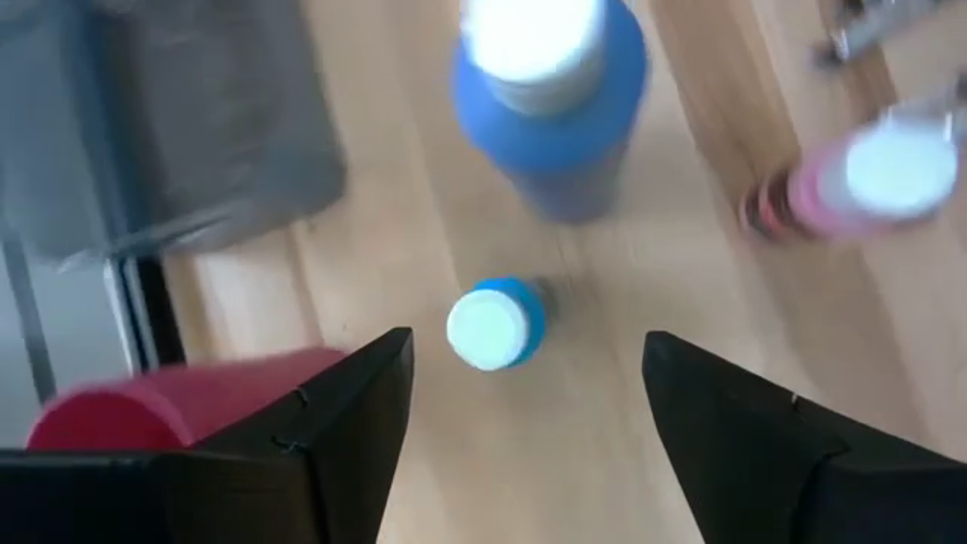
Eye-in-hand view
Can you confirm the small pink bottle at (874, 182) lies to the right of the end effector? Reply YES or NO.
Answer:
YES
You're looking through the wrist camera. How would you move to aim straight at the blue bottle at (552, 53) (centimeters)? Use a full sentence.
Answer:
Along its own axes, the gripper should go toward the blue bottle at (552, 53) by 0.2 cm right and 6.3 cm up.
does the red cup fall within 30 cm of gripper tips
Reply YES or NO.
Answer:
YES
In the hand cam, gripper up or down to aim squarely at the small pink bottle at (874, 182)? Use a full sentence.
Answer:
In image space, the end effector points at the small pink bottle at (874, 182) after moving up.
